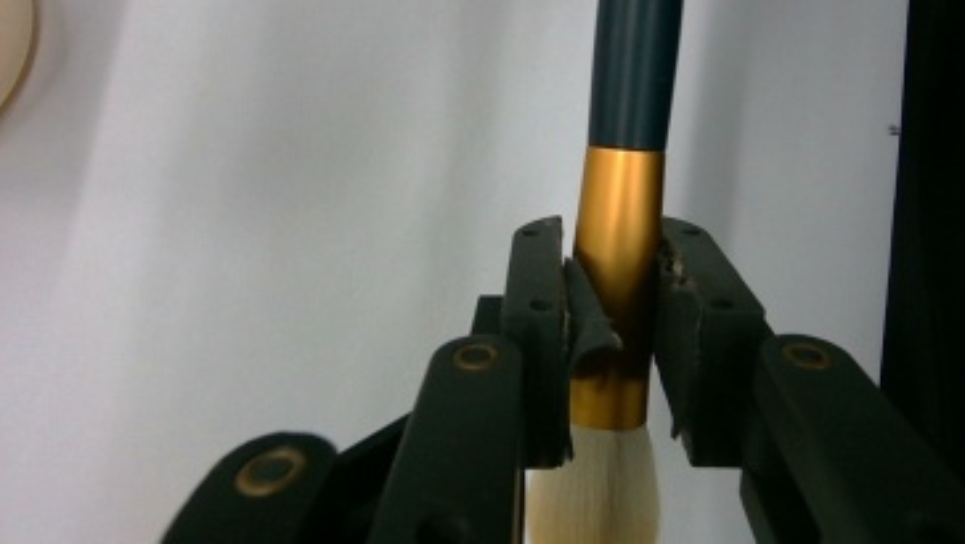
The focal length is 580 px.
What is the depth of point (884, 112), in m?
0.171
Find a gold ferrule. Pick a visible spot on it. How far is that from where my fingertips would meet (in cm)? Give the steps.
Where the fingertips would meet: pixel (608, 263), depth ≈ 11.4 cm
Gold ferrule: pixel (624, 173), depth ≈ 8.9 cm
Forward = object depth - fingertip depth = 8.9 - 11.4 = -2.5 cm
Right of the fingertips ≈ 0.0 cm
Down from the fingertips ≈ -1.5 cm
Total distance = sqrt(forward^2 + right^2 + down^2) = sqrt((-2.5)^2 + 0.0^2 + (-1.5)^2) = 2.9 cm
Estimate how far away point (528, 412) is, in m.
0.077
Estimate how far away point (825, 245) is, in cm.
16.6
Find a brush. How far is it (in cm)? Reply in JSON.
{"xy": [592, 497], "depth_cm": 9.1}
